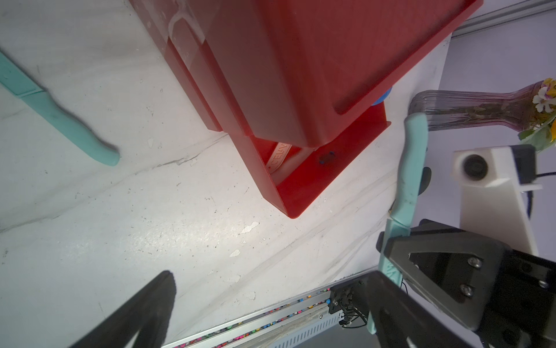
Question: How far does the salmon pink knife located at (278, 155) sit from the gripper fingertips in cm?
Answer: 17.1 cm.

